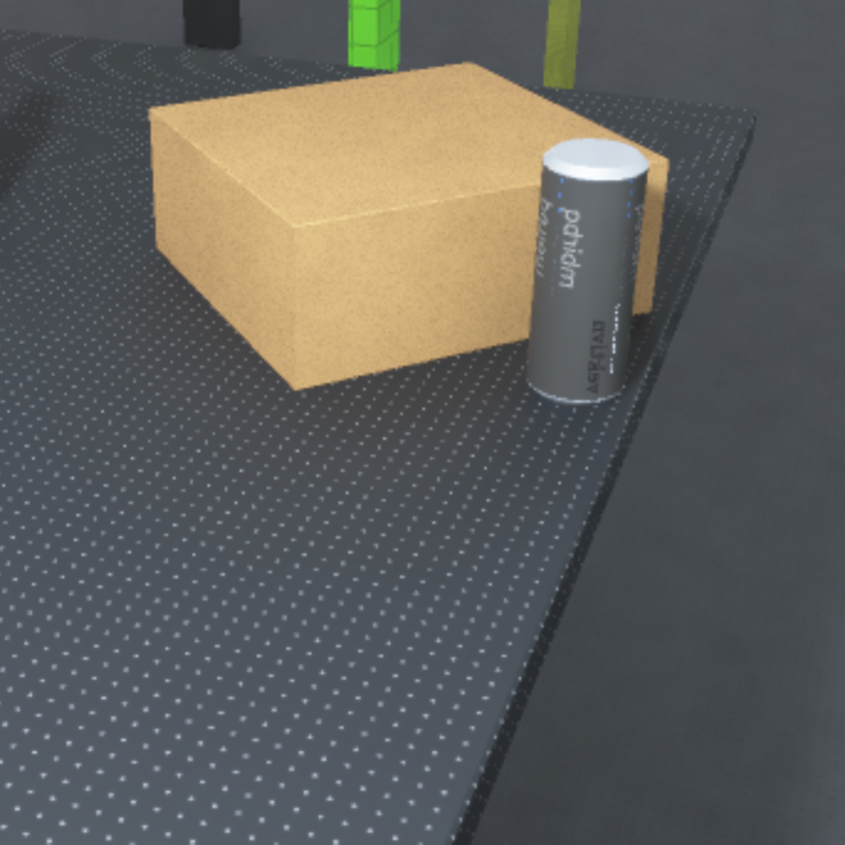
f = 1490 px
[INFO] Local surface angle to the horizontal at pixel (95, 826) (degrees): 0 degrees
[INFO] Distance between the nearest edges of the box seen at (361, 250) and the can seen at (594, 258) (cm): 3.2 cm
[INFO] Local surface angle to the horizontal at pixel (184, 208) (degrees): 90 degrees
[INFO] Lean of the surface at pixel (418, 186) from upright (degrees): 90 degrees
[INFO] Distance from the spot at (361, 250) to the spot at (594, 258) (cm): 12.2 cm
